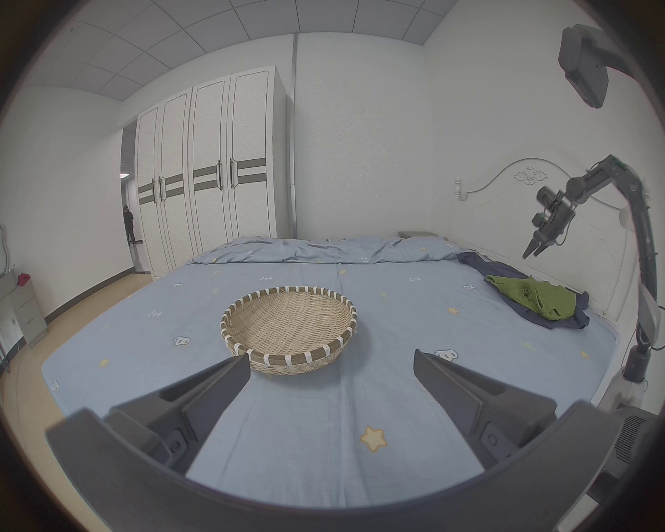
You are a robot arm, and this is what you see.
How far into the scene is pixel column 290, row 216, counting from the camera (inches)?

About 72.4 inches from the camera.

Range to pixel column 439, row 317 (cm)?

Roughly 44.4 centimetres.

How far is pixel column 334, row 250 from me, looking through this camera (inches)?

37.1 inches from the camera.

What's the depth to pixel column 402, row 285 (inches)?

Pixel column 402, row 285 sits about 25.4 inches away.

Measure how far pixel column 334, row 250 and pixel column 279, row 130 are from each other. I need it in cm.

127.2 centimetres

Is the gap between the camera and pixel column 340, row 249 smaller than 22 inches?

no

